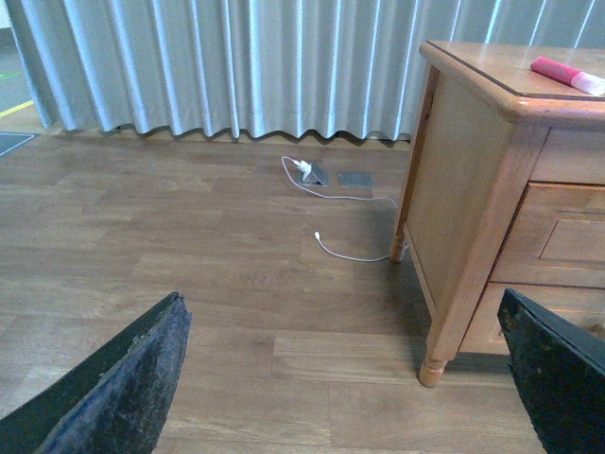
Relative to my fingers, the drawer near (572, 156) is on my right.
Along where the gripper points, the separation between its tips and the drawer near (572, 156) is 318 mm.
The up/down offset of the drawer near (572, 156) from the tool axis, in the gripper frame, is 64 mm down.
